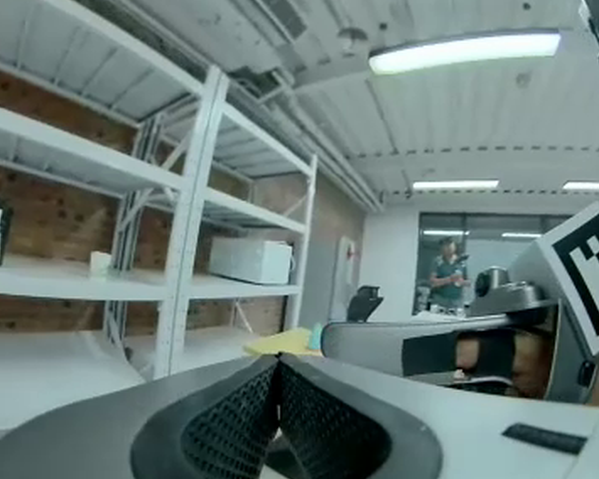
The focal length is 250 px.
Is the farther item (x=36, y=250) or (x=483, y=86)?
(x=483, y=86)

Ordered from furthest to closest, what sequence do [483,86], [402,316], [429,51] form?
[402,316] > [483,86] > [429,51]

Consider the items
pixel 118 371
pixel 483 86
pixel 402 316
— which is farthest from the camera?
pixel 402 316

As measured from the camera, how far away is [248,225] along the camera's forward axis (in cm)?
198.4

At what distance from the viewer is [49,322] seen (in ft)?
2.996

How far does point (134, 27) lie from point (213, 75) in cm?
88.8

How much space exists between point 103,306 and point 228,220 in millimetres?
1002

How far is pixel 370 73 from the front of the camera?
174.3cm

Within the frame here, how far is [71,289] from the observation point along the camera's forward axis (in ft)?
1.853

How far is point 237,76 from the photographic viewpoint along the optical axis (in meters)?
1.837

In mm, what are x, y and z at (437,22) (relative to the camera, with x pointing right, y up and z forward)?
(1004, 1483, 1341)

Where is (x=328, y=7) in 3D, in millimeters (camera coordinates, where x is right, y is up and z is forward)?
(234, 1572, 1365)

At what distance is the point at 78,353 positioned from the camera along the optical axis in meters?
0.830

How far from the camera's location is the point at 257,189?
2.313 meters

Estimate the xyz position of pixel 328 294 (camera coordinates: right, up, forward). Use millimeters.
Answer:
(289, -546, 2522)

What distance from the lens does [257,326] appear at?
2.416 m

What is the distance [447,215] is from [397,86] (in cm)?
359.6

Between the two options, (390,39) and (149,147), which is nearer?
(149,147)

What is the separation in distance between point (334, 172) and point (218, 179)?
1.985 metres

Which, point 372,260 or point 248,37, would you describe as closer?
point 248,37

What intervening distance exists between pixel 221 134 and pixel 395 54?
116.7cm

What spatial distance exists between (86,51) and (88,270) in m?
0.874

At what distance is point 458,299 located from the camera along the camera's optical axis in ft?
9.787
